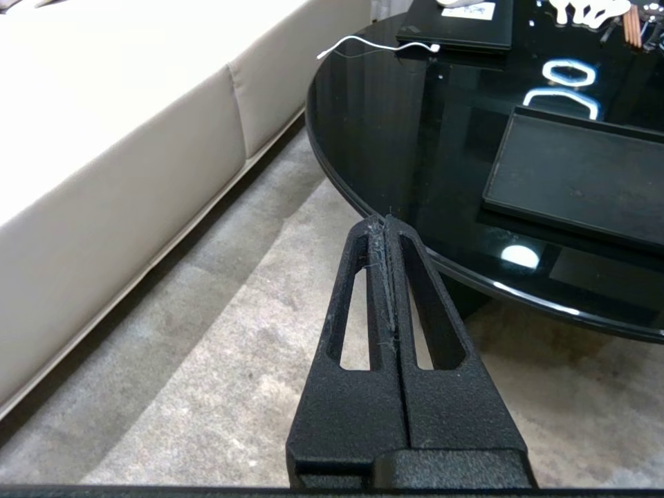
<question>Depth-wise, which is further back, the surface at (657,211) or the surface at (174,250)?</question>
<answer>the surface at (174,250)</answer>
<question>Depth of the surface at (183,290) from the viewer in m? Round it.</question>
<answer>roughly 1.04 metres</answer>
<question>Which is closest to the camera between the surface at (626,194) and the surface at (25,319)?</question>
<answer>the surface at (626,194)</answer>
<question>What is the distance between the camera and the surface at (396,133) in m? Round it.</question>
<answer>roughly 0.67 metres</answer>
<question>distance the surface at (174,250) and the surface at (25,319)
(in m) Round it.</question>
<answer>roughly 0.48 metres</answer>
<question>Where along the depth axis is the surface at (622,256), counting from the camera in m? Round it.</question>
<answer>roughly 0.48 metres</answer>
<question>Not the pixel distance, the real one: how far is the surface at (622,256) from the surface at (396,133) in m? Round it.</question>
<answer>roughly 0.34 metres</answer>
